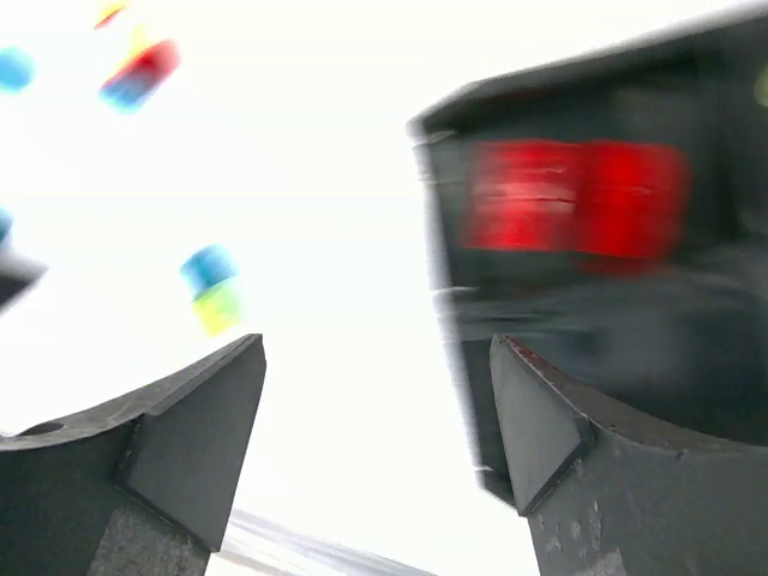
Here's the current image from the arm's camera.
**Before I pick it up, is the yellow studded plastic brick located at <217, 306> wider than 0.01 m?**
yes

**How far is the yellow studded plastic brick located at <217, 306> from me, looking through this camera in meters? Roughly is fine.**
0.35

